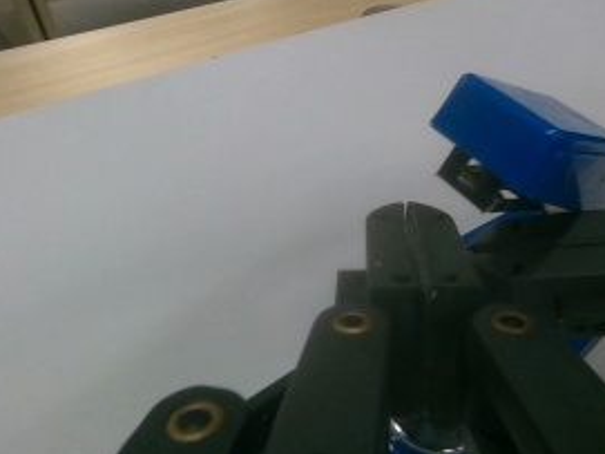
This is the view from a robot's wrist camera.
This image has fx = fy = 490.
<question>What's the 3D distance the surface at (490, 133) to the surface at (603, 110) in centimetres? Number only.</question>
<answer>20.8</answer>
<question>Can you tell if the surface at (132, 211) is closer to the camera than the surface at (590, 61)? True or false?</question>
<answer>true</answer>
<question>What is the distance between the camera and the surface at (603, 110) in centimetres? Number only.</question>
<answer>23.9</answer>
